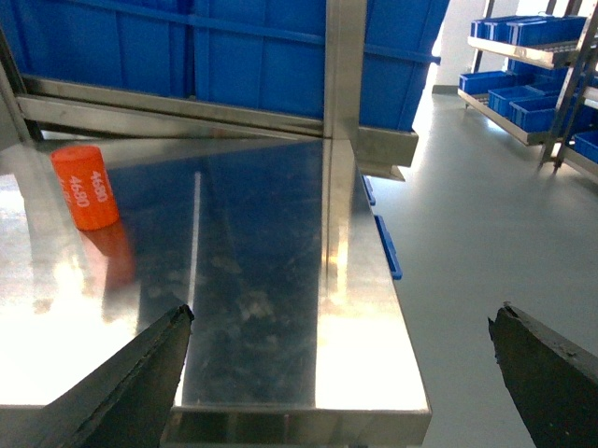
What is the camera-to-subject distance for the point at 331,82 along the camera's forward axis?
66.1 centimetres

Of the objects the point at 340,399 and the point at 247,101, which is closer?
the point at 340,399

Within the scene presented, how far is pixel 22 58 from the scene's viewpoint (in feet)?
2.561

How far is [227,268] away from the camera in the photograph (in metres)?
0.361

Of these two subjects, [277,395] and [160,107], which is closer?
[277,395]

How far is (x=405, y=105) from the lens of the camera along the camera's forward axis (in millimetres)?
759

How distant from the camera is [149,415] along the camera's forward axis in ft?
0.273

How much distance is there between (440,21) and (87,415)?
31.06 inches

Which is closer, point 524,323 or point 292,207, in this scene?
point 524,323

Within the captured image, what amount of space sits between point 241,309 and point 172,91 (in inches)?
26.18

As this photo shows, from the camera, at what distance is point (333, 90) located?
667mm

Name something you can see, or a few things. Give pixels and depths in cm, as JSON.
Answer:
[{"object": "capacitor", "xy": [85, 186], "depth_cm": 39.4}]

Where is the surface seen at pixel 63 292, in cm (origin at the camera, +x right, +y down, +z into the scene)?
(-20.9, 5.2, 32.4)

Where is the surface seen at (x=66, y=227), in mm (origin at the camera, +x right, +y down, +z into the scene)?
(-270, -6, 425)

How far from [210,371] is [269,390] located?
0.044m

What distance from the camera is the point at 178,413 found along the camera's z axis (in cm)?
23.4

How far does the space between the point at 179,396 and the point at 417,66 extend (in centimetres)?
70.3

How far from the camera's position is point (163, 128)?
0.723 meters
